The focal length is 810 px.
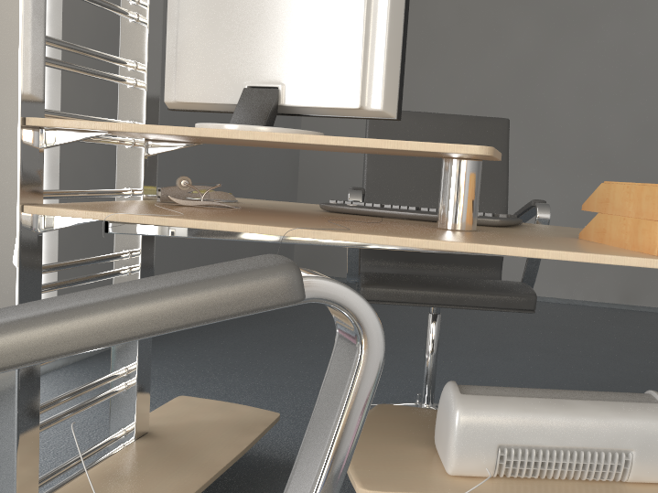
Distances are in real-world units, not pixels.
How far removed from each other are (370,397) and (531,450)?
1144mm

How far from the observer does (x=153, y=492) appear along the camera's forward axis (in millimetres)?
1709

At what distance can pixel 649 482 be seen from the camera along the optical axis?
4.89 ft

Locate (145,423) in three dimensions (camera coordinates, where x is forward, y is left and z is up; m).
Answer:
(2.07, 0.46, -0.45)

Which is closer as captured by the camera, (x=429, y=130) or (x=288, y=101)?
(x=288, y=101)

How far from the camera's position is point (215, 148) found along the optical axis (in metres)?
4.57

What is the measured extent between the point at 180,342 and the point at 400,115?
2473mm

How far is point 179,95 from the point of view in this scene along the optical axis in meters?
1.66

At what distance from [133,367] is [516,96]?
4311 mm

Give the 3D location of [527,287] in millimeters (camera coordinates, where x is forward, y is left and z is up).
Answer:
(2234, -555, -115)

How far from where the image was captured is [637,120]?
5.49 meters

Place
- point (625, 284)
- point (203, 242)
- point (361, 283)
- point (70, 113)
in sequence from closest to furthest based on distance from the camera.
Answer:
1. point (70, 113)
2. point (361, 283)
3. point (203, 242)
4. point (625, 284)

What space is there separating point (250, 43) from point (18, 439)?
0.87m

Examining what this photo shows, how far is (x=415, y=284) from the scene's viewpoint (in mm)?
2198

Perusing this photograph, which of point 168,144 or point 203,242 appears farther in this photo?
point 203,242

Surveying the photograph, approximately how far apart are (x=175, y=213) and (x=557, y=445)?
831 millimetres

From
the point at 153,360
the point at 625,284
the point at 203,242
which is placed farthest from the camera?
the point at 625,284

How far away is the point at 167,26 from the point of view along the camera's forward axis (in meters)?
1.68

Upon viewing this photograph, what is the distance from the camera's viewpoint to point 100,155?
342cm

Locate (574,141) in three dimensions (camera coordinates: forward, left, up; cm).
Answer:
(561, -171, 74)

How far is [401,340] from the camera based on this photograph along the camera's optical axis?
4069mm

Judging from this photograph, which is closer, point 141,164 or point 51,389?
point 141,164

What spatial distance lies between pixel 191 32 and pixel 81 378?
5.94 ft
